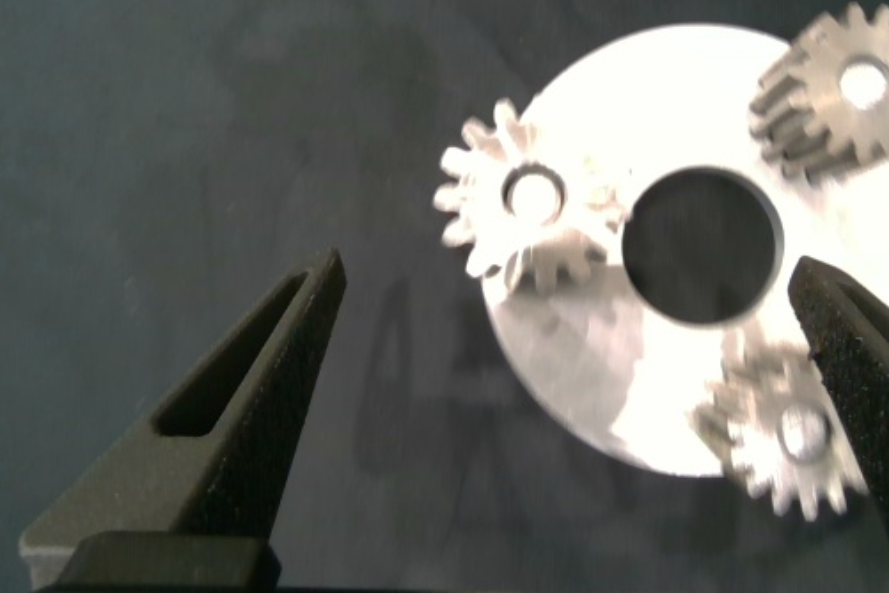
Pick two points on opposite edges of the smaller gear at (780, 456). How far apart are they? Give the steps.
Actual size ≈ 4.3 cm
Opposite edges: (740, 362), (807, 519)
Size in pixels = √((807 - 740)² + (519 - 362)²) = 171 px
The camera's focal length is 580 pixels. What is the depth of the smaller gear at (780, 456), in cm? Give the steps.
Depth = focal length × actual size / size in pixels = 580 × 4.3 / 171 = 14.6 cm
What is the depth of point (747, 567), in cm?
18.3
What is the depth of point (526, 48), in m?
0.187
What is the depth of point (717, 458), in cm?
15.8
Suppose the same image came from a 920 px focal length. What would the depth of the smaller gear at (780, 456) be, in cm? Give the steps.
Depth = focal length × actual size / size in pixels = 920 × 4.3 / 171 = 23.1 cm
